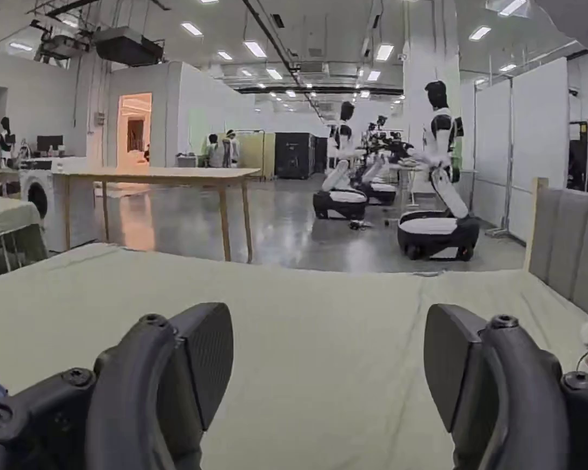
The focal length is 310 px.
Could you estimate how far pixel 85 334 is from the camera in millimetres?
670

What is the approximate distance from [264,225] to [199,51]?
696.5cm

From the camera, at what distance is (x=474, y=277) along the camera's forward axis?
3.372 ft

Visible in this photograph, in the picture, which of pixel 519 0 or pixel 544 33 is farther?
pixel 544 33

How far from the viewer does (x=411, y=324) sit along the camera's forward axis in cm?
77.5

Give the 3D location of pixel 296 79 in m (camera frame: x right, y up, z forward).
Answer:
(-0.009, 4.253, 7.723)

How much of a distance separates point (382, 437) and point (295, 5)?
29.075 feet

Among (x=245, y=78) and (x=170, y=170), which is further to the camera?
(x=245, y=78)

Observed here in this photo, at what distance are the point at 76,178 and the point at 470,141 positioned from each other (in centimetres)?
476.3

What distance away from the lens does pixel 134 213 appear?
4.50 m

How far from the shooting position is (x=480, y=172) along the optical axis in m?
3.50

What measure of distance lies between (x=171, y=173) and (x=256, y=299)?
1.51 m

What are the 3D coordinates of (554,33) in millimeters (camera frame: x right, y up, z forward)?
(7088, 5201, 4946)

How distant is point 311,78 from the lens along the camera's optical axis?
8110mm

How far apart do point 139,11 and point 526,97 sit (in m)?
8.91

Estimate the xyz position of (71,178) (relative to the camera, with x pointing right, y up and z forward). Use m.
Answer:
(-1.886, 0.373, 2.146)

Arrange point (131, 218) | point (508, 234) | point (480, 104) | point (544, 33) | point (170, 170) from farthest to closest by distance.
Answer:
1. point (544, 33)
2. point (131, 218)
3. point (480, 104)
4. point (508, 234)
5. point (170, 170)

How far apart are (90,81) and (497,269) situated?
8.91 m

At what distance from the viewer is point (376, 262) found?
255.0 centimetres

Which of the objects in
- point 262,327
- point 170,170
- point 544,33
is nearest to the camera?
point 262,327

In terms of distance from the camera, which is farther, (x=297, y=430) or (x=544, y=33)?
(x=544, y=33)

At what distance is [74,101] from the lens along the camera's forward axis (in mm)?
6192

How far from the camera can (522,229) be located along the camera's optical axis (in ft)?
8.38
